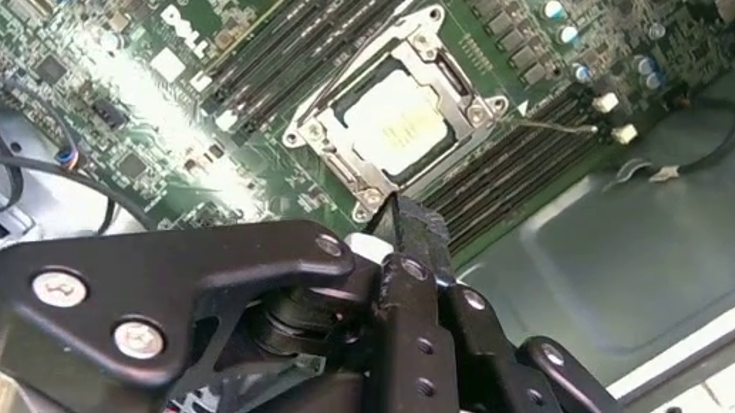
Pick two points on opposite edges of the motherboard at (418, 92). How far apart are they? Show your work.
Physical span: about 34.2 cm
Edges: (34, 92), (695, 92)
Apparent span = 695 - 34 = 661 px
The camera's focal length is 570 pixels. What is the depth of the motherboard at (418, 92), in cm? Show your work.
Distance = focal length * physical span / apparent span = 570 * 34.2 / 661 = 29.5 cm
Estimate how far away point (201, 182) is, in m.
0.308
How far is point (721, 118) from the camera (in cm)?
26.7
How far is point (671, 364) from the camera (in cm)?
18.5
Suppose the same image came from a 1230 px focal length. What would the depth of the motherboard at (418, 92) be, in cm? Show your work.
Distance = focal length * physical span / apparent span = 1230 * 34.2 / 661 = 63.6 cm
